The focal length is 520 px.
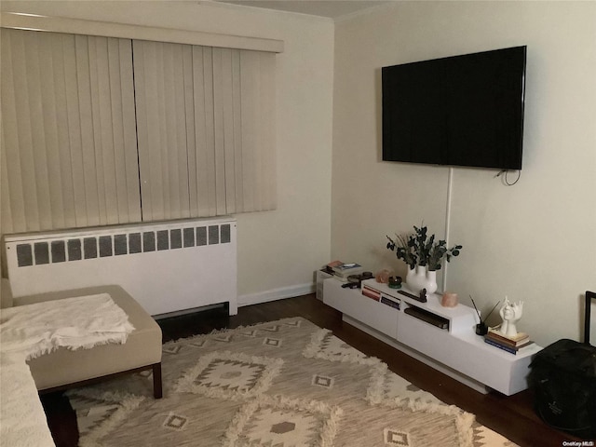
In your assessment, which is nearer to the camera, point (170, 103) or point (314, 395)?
point (314, 395)

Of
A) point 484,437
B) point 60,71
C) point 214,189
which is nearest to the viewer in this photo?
point 484,437

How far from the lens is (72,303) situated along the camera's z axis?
3.01 meters

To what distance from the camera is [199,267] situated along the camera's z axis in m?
4.01

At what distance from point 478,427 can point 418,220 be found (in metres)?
1.63

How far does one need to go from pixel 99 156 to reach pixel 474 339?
2.71 metres

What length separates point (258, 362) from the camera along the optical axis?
3326 mm

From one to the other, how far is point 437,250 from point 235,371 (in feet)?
4.91

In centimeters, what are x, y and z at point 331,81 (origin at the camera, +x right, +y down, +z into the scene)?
(29, -125, 460)

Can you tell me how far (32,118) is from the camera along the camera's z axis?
133 inches

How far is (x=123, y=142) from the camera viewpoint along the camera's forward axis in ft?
12.1

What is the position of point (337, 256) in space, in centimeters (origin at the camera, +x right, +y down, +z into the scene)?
(36, 30, 478)

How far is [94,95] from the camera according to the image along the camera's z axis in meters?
3.54

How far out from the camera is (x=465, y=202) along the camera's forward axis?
347 centimetres

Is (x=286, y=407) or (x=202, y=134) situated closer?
(x=286, y=407)

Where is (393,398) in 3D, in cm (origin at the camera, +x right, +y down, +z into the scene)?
(53, 97, 290)

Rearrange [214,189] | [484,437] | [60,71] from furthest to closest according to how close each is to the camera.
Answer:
[214,189] > [60,71] > [484,437]

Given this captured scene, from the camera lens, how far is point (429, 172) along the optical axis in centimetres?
373

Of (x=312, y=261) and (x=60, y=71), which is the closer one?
(x=60, y=71)

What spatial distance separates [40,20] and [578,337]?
367 centimetres

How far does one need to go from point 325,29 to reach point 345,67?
378 mm

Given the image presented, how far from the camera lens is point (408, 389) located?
2990 millimetres

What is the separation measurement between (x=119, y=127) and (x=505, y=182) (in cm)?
259
